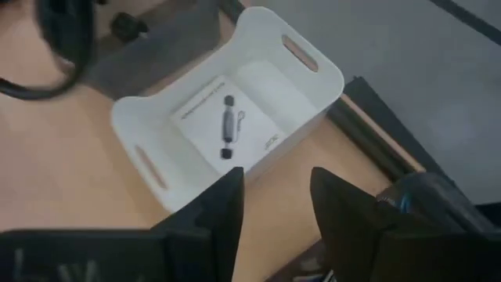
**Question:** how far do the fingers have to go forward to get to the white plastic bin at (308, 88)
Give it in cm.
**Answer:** 20.0 cm

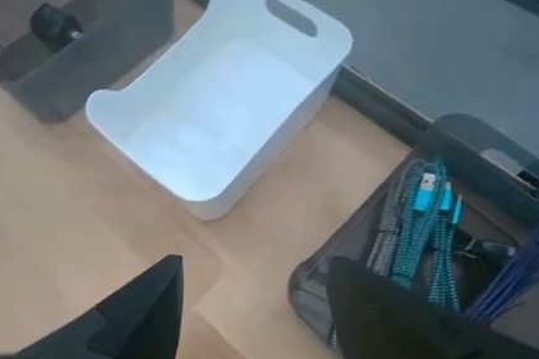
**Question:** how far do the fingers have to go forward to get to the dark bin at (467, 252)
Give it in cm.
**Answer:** 19.4 cm

